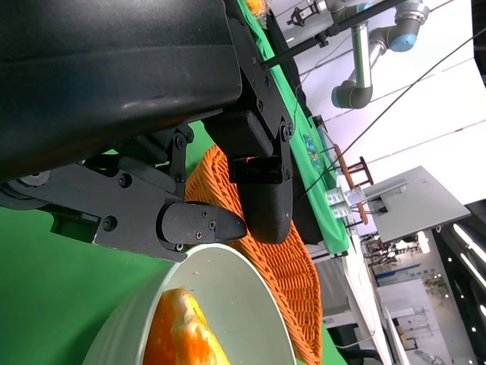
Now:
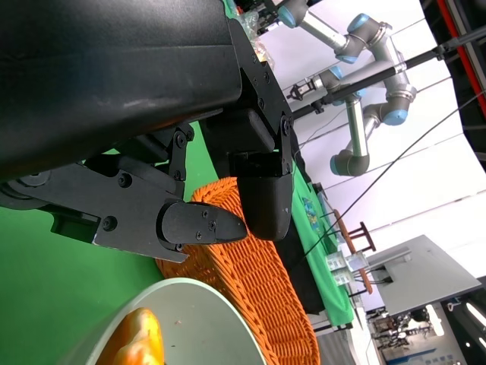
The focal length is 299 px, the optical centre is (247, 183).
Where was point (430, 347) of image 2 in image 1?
[415, 262]
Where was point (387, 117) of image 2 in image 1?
[394, 43]
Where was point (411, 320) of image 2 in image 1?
[401, 241]
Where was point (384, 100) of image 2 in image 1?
[393, 23]
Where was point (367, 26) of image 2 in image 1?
out of view
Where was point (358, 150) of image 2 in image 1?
[362, 81]
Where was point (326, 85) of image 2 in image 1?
[331, 8]
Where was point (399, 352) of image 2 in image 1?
[387, 268]
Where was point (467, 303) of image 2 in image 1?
[454, 224]
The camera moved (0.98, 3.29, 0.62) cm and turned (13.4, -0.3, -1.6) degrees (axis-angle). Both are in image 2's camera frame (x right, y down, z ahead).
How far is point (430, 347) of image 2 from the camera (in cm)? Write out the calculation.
Match in image 1: (415, 262)
Lens distortion: small
With the camera's turn undone = (415, 262) rotated by (-13.4, 0.3, 1.6) degrees = (430, 349)
Disparity in y = 349 - 347 = 2 px, too small to triangulate
Depth by eye ≈ 455.0 cm
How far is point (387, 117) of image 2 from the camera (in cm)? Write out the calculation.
Match in image 1: (394, 43)
Lens distortion: small
With the camera's turn undone = (394, 43) rotated by (-13.4, 0.3, 1.6) degrees = (388, 125)
Disparity in y = 125 - 117 = 8 px, too small to triangulate
Depth by eye ≈ 154.7 cm
